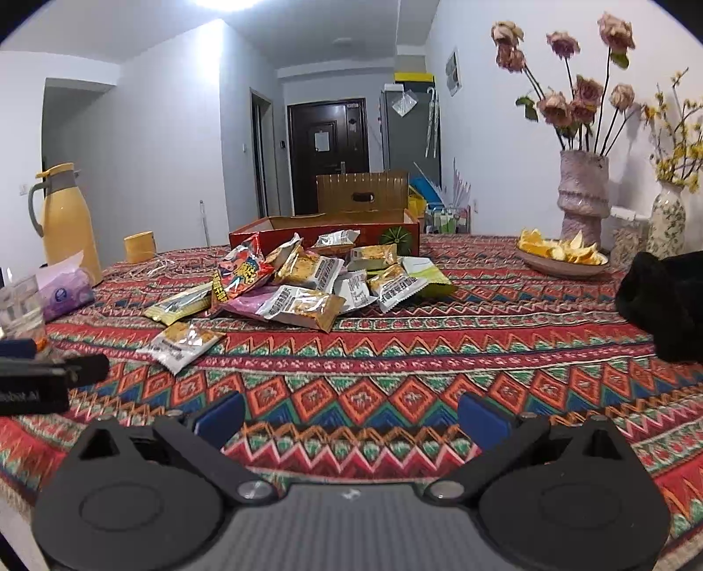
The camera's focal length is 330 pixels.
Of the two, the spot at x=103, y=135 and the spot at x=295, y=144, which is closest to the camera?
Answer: spot at x=103, y=135
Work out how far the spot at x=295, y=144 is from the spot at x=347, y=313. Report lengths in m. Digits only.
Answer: 4.91
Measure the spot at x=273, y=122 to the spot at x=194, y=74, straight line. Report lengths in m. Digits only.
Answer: 1.77
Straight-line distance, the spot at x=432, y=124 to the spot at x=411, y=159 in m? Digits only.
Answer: 0.43
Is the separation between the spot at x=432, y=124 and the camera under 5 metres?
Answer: Yes.
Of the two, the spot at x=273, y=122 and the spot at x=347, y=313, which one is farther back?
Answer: spot at x=273, y=122
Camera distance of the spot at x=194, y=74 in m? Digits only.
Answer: 2.17
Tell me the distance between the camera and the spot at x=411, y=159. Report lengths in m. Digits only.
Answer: 2.88
